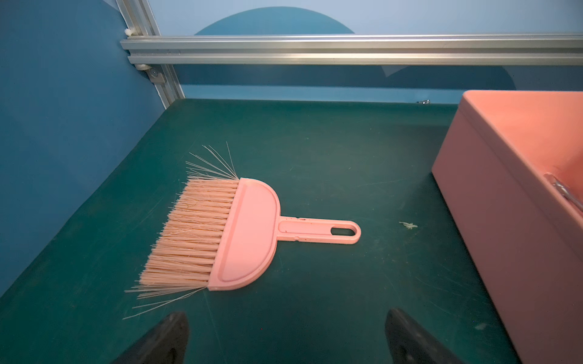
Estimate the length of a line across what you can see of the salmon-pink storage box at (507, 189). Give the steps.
True size ≈ 19.9 cm
Edges: (507, 91), (507, 331)
Size in pixels = 331 − 91 = 240 px
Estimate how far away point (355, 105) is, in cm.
34.1
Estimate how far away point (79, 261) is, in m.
0.192
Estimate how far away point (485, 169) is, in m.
0.167
